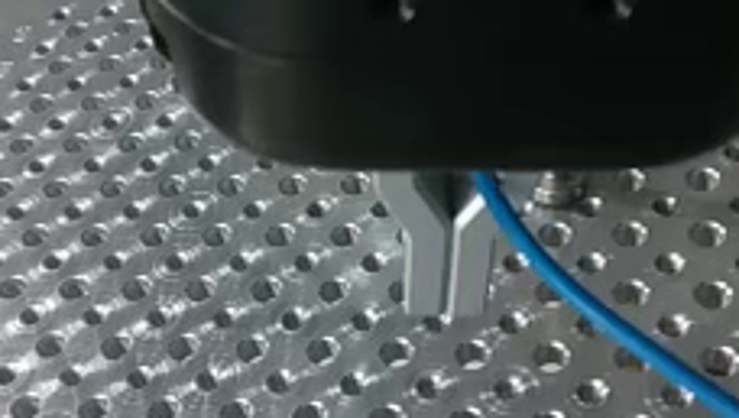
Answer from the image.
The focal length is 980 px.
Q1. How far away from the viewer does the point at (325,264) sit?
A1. 283 mm.

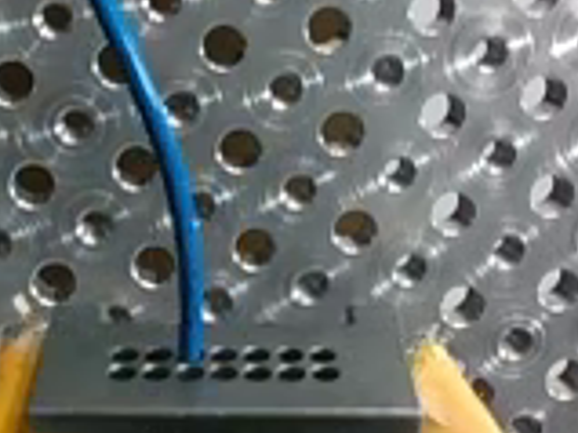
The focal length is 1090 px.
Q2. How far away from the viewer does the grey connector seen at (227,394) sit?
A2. 117 mm.

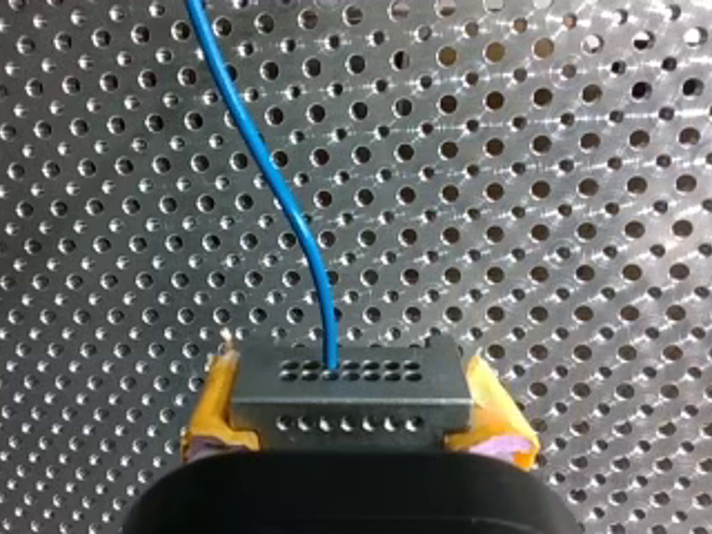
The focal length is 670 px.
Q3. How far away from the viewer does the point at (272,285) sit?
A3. 340 mm.

